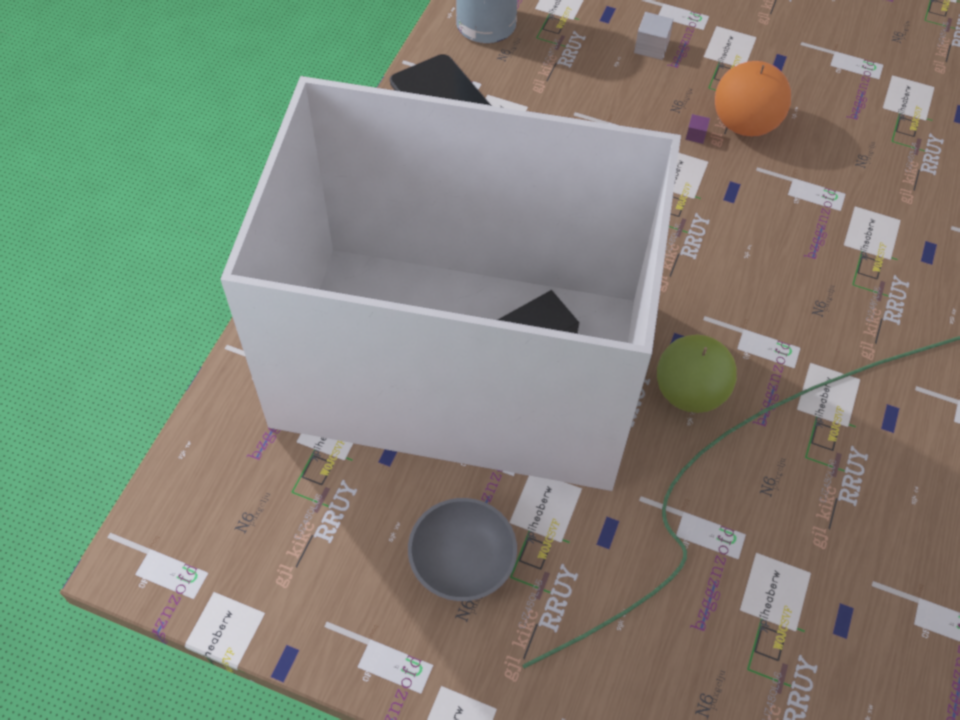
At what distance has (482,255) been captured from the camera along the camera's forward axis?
1.000m

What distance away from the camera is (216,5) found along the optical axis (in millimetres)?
2217

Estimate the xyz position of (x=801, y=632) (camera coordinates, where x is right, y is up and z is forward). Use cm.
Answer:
(25.3, -21.4, 85.6)

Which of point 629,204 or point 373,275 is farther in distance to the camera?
point 373,275

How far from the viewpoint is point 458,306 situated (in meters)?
1.007

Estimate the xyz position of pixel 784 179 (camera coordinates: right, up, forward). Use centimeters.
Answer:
(30.7, 18.2, 109.7)

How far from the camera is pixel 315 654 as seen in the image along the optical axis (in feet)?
2.758

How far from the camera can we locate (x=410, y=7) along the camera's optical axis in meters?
2.223

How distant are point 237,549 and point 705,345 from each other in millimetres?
423

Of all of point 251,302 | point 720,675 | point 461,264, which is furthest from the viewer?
point 461,264

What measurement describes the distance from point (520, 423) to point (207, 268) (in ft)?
3.815

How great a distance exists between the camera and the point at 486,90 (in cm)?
115.5

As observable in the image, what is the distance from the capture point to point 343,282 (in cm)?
102.0

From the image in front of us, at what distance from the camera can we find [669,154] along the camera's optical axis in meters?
0.840

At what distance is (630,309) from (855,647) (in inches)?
13.77

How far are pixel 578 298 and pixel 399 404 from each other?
0.781 feet

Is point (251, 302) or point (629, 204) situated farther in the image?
point (629, 204)

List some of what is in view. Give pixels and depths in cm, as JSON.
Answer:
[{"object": "bowl", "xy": [462, 549], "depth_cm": 88.3}]
